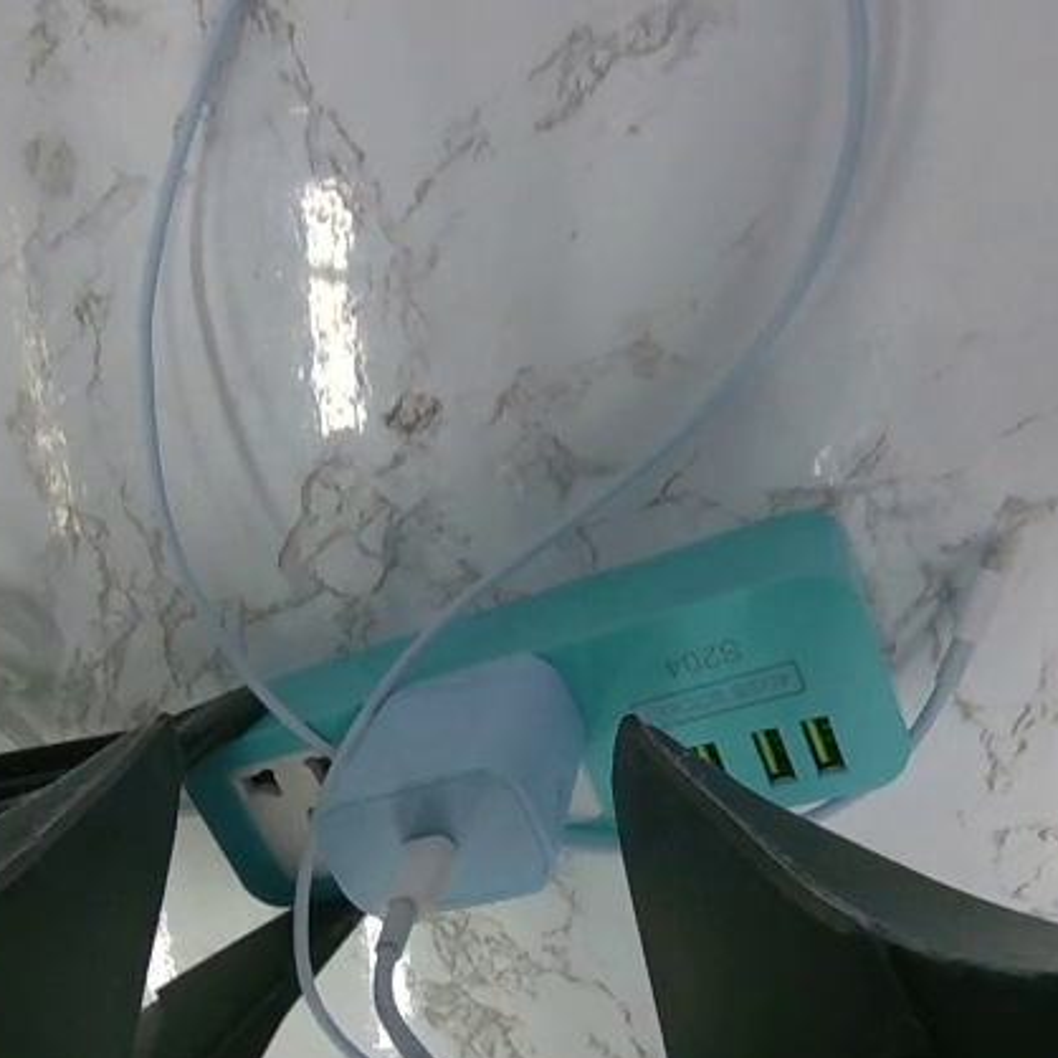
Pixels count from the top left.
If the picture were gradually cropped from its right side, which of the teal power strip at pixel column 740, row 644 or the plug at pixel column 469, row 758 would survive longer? the plug
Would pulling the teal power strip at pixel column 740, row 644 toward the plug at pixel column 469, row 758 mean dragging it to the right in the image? no
